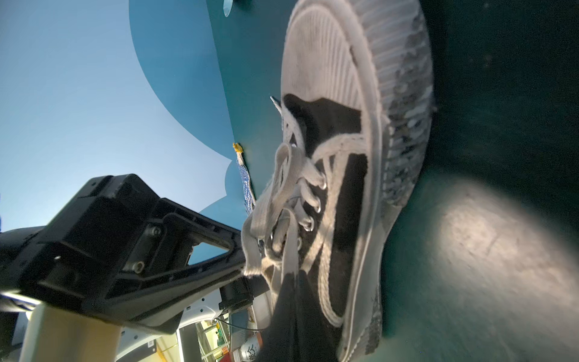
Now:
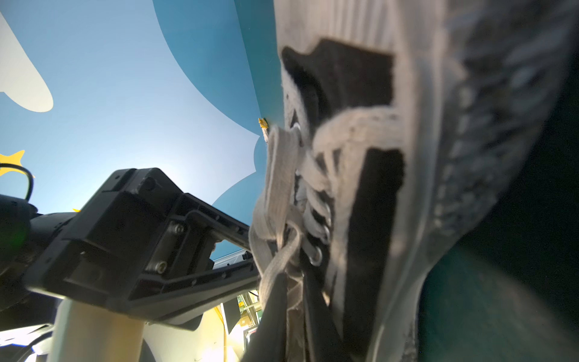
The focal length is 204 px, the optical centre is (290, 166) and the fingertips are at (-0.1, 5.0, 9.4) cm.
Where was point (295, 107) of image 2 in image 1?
[294, 132]
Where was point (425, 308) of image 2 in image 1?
[385, 278]
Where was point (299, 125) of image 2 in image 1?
[296, 144]
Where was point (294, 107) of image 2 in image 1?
[293, 133]
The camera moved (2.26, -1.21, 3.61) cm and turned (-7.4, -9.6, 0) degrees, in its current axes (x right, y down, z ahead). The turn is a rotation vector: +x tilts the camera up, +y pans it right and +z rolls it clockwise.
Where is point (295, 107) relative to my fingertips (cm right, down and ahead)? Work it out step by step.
Same point in image 1: (294, 132)
Lens distortion: small
Without the rotation = (294, 132) rotated by (7.4, 9.6, 0) degrees = (329, 103)
Disparity in x = 329 − 295 = 34 px
Pixels from centre = 329 − 290 = 39 px
Depth = (focal length × move right − pixels from centre × move ahead) ÷ disparity = (204 × 2.26 − 39 × 3.61) ÷ 34 = (461.04 − 140.79) ÷ 34 = 320.25 ÷ 34 = 9.4 cm
Right of the camera ≈ 0.2 cm
Down from the camera ≈ -2.5 cm
Offset = (right, down, depth) − fingertips = (0.2, -2.5, 9.4) − (-0.1, 5.0, 9.4) = (0.3, -7.5, 0.0) cm
Between the fingers? no
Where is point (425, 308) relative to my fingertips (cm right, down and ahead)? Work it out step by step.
Same point in image 1: (385, 278)
Lens distortion: small
Without the rotation = (385, 278) rotated by (7.4, 9.6, 0) degrees = (423, 255)
Disparity in y = 255 − 308 = -53 px
Pixels from centre = 255 − 166 = 89 px
Depth = (focal length × move down − pixels from centre × move ahead) ÷ disparity = (204 × (-1.21) − 89 × 3.61) ÷ (-53) = (-246.84 − 321.29) ÷ (-53) = -568.13 ÷ (-53) = 10.7 cm
Right of the camera ≈ 7.1 cm
Down from the camera ≈ 7.0 cm
Offset = (right, down, depth) − fingertips = (7.1, 7.0, 10.7) − (-0.1, 5.0, 9.4) = (7.2, 2.0, 1.3) cm
Between the fingers? no
